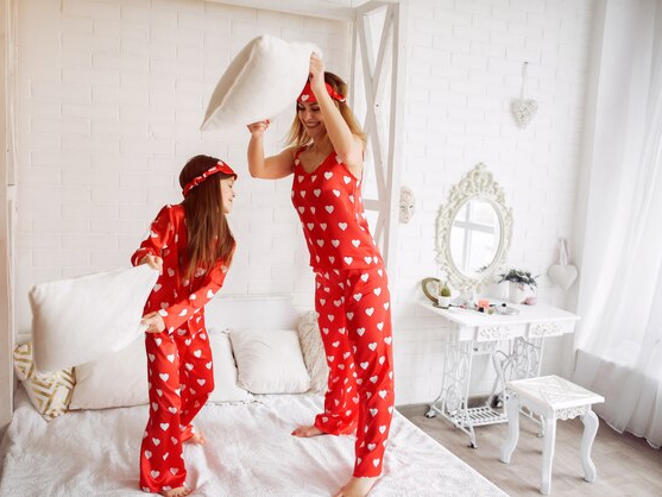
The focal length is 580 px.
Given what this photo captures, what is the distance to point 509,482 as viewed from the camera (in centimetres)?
320

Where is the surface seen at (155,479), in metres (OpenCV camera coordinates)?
(-0.66, 0.86, 2.16)

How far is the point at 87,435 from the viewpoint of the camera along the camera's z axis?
2.54 metres

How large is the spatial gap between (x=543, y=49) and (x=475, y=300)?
1.85 meters

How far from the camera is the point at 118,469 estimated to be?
2289 millimetres

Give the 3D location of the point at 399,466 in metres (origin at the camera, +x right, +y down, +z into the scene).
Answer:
(0.29, 0.91, 2.42)

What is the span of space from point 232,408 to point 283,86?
167 centimetres

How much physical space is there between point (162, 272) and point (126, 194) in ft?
3.52

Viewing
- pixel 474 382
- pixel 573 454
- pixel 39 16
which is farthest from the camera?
pixel 474 382

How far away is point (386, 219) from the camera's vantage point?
3.18 meters

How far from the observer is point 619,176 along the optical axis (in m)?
4.25

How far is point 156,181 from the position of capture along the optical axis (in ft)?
10.7

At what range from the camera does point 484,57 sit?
156 inches

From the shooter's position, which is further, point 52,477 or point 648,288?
point 648,288

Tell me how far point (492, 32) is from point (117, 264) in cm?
286

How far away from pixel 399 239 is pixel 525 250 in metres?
1.10

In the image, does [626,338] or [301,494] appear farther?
[626,338]

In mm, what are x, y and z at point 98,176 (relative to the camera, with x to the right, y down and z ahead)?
(-1269, -392, 3142)

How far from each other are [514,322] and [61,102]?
2.92 m

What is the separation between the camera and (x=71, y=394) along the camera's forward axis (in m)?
2.80

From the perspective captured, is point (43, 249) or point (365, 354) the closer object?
point (365, 354)

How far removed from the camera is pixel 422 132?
383cm

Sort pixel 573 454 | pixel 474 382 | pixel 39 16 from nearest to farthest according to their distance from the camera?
1. pixel 39 16
2. pixel 573 454
3. pixel 474 382
